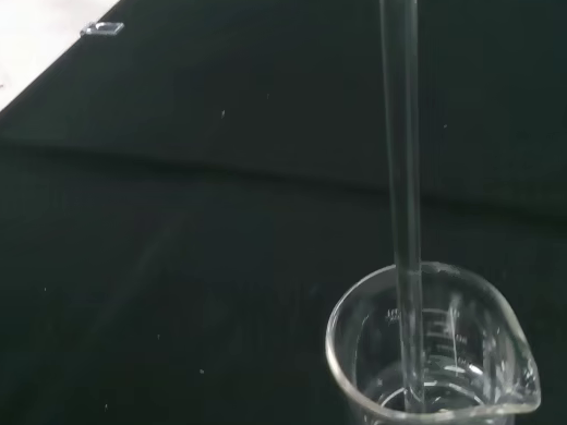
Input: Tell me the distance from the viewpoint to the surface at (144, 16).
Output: I'd say 0.695 m.
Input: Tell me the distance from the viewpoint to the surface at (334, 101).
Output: I'd say 0.519 m.
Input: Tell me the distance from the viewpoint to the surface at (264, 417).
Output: I'd say 0.336 m.
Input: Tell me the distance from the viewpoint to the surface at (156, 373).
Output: I'd say 0.368 m.
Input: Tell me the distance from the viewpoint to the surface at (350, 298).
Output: I'd say 0.258 m.
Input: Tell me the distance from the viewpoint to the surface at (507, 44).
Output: I'd say 0.528 m.
